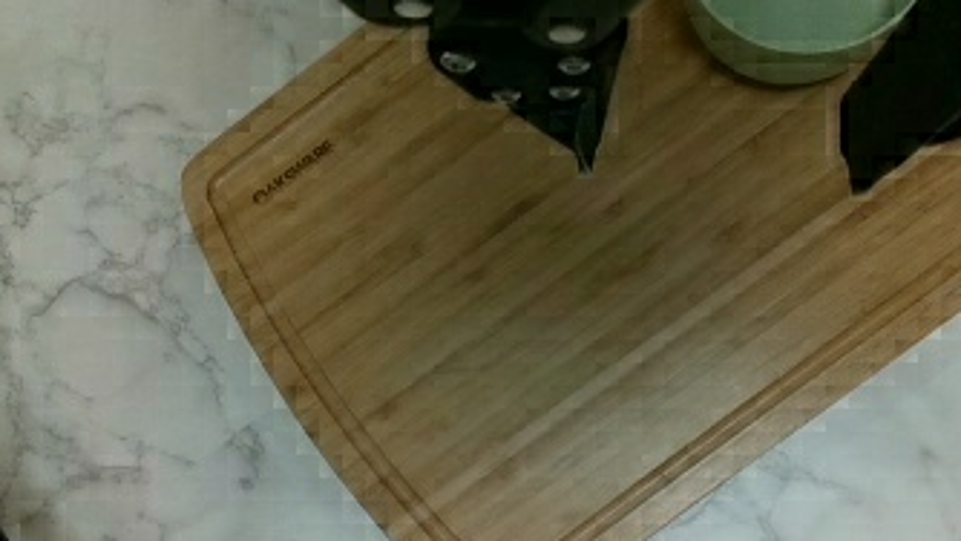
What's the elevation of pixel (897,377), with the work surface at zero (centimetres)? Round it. 0
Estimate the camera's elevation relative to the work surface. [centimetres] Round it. 45
